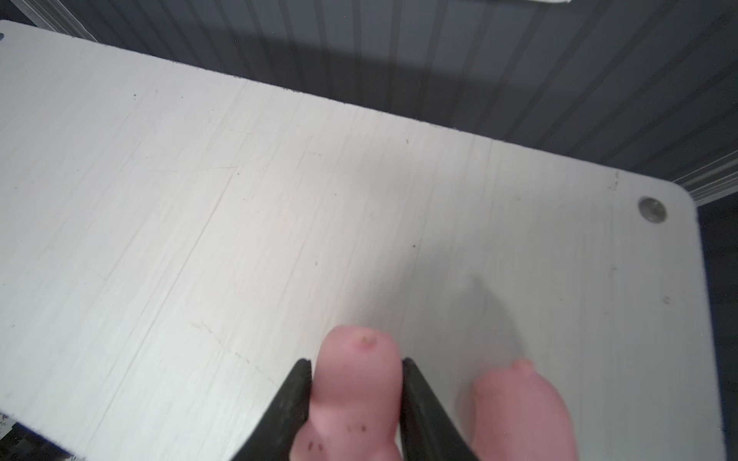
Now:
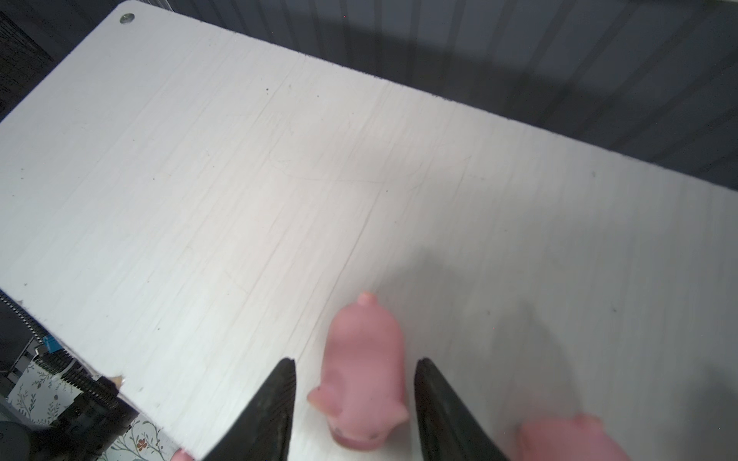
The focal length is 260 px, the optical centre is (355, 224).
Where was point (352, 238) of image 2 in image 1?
[204, 218]
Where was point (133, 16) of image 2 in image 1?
[2, 35]
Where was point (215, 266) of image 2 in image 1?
[74, 259]
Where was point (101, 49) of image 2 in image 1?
out of view
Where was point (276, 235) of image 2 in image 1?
[134, 224]
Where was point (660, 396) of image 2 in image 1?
[441, 305]
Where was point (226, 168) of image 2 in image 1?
[91, 170]
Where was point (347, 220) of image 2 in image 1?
[201, 203]
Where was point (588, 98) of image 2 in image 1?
[480, 89]
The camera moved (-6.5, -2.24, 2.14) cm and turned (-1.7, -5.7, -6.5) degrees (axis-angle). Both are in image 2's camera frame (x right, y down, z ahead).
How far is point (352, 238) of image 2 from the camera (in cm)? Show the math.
Match in image 1: (204, 218)
Lens distortion: small
Without the rotation = (204, 218) rotated by (1.7, 5.7, 6.5) degrees = (238, 196)
Parallax in x = 238 - 352 = -114 px
Pixels from centre = 238 - 355 = -117 px
Depth = (focal length * move right - pixels from centre * move ahead) / parallax = (260 * (-6.5) - (-117) * 2.14) / (-114) = (-1690 - (-250.38)) / (-114) = -1439.62 / (-114) = 12.6 cm
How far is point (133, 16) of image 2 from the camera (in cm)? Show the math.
Match in image 1: (2, 35)
Lens distortion: small, but non-square pixels can throw off triangulation
Depth by eye: about 20.6 cm
